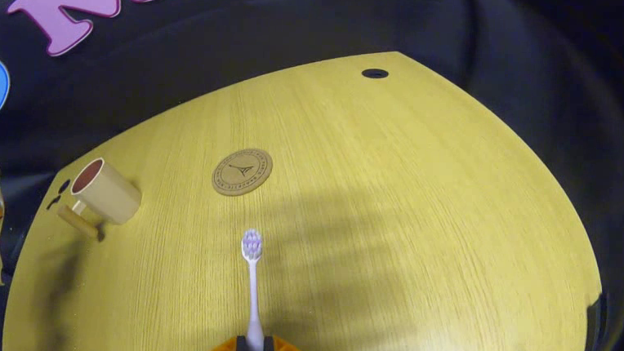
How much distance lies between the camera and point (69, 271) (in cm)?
29.5

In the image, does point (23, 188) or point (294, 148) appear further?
point (23, 188)

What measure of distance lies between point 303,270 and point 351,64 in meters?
0.533

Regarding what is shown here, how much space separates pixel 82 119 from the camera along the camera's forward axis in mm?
488

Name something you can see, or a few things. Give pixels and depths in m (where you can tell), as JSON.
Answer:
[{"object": "beige cup", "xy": [105, 190], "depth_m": 0.307}, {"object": "white toothbrush", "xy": [252, 271]}, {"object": "coaster", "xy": [242, 171], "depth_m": 0.380}]

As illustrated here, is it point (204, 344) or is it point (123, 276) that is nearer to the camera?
point (204, 344)

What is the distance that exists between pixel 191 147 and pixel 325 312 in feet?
1.328

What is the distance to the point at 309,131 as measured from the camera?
1.362ft

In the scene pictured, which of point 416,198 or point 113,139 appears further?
point 113,139

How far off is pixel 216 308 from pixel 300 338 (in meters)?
0.099

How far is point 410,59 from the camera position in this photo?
555mm

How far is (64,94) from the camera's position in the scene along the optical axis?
15.50 inches

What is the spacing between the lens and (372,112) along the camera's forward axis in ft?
1.390

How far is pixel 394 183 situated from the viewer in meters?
0.313

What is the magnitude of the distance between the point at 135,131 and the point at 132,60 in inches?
9.75

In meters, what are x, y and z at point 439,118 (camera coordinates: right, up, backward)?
(0.212, 0.114, -0.387)

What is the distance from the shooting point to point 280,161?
0.379 metres

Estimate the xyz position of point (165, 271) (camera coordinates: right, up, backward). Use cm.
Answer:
(-18.4, -13.5, -27.4)
